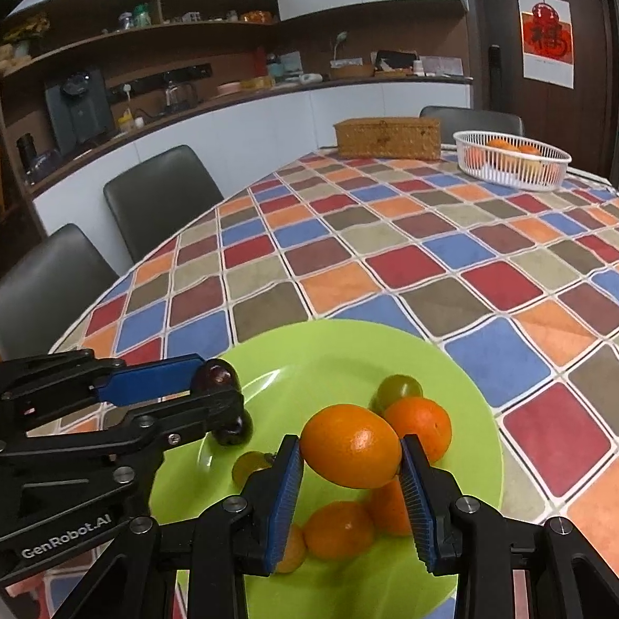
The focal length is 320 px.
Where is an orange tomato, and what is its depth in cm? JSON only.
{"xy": [419, 417], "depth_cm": 16.2}
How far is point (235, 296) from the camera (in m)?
0.331
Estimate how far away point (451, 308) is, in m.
0.279
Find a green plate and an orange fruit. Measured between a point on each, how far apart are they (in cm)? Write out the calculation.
Green plate: at (297, 369), depth ≈ 23.6 cm
Orange fruit: at (346, 443), depth ≈ 10.4 cm
Offset in the image plane ≈ 4.2 cm
Depth offset = 23.6 - 10.4 = 13.2 cm
Distance = √(offset in the image plane² + depth offset²) = √(4.2² + 13.2²) = 13.9 cm
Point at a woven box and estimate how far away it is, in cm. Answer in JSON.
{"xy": [361, 137], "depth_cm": 65.7}
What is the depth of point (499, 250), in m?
0.342
